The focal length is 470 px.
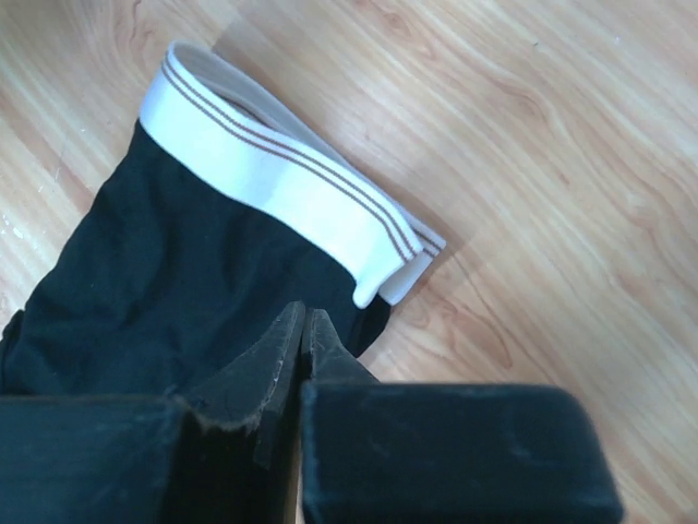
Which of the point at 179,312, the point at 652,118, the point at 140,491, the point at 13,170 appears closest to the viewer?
the point at 140,491

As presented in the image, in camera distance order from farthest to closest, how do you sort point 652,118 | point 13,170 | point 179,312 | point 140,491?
1. point 13,170
2. point 179,312
3. point 652,118
4. point 140,491

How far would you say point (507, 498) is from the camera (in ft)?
0.10

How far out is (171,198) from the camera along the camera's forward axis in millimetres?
225

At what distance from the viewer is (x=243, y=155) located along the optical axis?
0.606 ft

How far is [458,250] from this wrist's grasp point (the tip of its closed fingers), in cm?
8.0

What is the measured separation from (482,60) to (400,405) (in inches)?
7.17

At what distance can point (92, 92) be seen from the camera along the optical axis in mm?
246

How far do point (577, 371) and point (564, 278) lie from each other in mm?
38

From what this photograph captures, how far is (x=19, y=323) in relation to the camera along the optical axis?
9.91 inches

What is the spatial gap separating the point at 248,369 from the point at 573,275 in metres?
0.14

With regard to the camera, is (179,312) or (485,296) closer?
(485,296)

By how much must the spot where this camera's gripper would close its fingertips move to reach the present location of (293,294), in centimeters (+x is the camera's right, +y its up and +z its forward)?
(-1.2, 0.2, 6.5)

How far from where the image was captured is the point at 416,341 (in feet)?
0.68

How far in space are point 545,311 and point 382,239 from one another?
7.2 cm

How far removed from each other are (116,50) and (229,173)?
0.380 ft

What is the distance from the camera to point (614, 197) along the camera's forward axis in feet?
0.58

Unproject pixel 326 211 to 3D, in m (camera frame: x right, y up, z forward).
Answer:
(-0.009, 0.021, 0.193)

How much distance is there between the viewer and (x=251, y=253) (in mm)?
217

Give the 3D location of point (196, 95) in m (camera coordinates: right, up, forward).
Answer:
(-0.059, 0.065, 0.178)

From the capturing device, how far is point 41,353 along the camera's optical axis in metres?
0.24

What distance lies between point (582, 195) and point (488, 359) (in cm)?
7.5

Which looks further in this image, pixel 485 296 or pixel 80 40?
pixel 80 40

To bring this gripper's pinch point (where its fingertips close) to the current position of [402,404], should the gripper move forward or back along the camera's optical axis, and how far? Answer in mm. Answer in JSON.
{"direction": "back", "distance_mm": 115}

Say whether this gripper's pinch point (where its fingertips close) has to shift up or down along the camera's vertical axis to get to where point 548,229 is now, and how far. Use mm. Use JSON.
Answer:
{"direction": "up", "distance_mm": 30}

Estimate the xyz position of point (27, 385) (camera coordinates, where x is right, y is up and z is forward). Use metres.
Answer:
(-0.177, -0.068, 0.247)

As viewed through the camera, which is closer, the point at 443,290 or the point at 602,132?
the point at 602,132
